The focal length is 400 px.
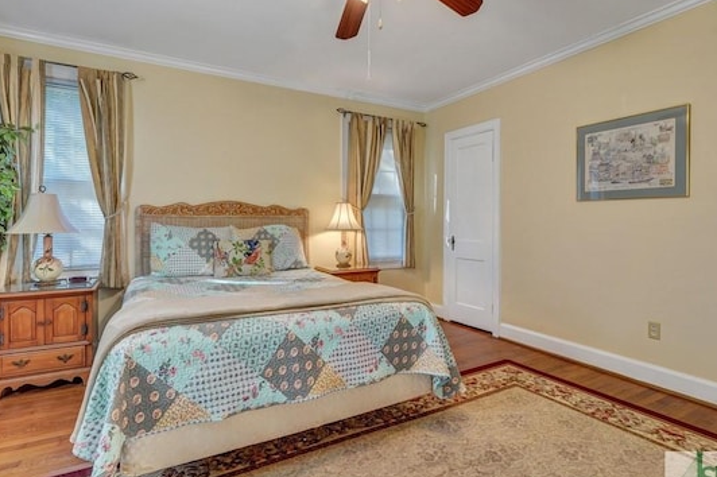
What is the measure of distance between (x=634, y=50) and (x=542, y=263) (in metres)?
1.85

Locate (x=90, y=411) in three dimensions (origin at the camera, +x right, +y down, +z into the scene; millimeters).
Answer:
(-1095, 707, 1700)

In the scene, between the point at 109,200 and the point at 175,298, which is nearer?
the point at 175,298

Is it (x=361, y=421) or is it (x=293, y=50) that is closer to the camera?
(x=361, y=421)

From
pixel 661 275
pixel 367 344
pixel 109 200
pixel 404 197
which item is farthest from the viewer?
pixel 404 197

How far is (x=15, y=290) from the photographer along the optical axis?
112 inches

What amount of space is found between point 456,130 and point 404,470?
366 cm

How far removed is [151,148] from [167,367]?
252 cm

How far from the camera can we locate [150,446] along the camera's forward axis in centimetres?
173

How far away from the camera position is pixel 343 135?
4.51 m

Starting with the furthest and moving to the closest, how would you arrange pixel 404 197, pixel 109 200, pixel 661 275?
pixel 404 197
pixel 109 200
pixel 661 275

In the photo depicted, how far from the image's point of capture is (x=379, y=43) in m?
3.23

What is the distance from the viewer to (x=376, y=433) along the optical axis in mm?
2277

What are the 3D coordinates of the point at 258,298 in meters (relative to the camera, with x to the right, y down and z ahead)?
(-0.55, 0.33, 2.24)

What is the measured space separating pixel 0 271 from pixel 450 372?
3294 millimetres

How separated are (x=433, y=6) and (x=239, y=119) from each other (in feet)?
7.17

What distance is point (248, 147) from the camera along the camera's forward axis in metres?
4.00

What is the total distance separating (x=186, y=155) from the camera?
12.2ft

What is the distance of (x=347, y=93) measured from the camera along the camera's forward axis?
447cm

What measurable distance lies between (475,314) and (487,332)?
0.24 meters

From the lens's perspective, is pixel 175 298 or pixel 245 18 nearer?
pixel 175 298

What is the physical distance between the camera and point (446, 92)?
14.6ft

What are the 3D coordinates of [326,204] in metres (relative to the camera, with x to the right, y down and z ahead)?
(-0.35, -0.40, 4.46)
